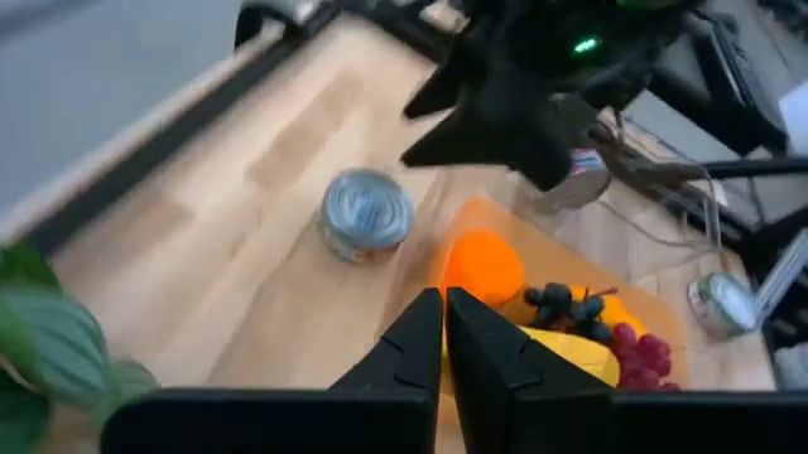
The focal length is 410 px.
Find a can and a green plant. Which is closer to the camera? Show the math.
Can: at (366, 221), depth ≈ 35.6 cm
Green plant: at (59, 371), depth ≈ 17.8 cm
Compare the depths: 17.8 < 35.6
Answer: green plant
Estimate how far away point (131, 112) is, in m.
1.297
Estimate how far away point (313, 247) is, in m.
0.360
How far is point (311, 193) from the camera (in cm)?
38.8
